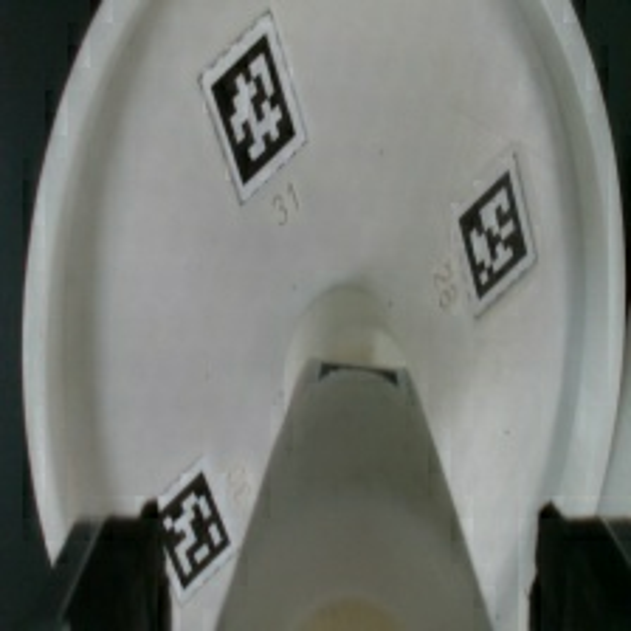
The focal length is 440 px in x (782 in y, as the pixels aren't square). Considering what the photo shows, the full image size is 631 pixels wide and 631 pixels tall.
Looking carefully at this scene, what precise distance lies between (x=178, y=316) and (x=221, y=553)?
55 mm

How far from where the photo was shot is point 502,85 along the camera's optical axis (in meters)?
0.155

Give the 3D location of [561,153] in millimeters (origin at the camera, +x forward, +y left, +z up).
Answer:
(161, -87, 32)

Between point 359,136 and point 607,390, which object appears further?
point 607,390

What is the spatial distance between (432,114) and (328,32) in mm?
39

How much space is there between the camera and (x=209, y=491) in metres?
0.164

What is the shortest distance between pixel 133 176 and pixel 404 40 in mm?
91

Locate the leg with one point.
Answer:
[367, 494]

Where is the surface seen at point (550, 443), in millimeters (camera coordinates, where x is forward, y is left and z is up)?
(182, -94, -31)

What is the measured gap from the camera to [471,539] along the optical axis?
185 mm

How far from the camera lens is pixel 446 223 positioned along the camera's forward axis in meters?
0.160

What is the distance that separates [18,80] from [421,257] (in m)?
0.133

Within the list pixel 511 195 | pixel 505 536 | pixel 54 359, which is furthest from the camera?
pixel 505 536

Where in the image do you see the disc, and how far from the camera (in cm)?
(170, 254), 14.8 cm

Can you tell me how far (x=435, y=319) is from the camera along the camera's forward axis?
16.5cm

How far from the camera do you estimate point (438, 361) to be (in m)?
0.169

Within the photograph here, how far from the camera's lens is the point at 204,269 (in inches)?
5.93

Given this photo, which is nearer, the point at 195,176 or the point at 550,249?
the point at 195,176

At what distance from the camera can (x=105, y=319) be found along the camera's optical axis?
0.148 metres
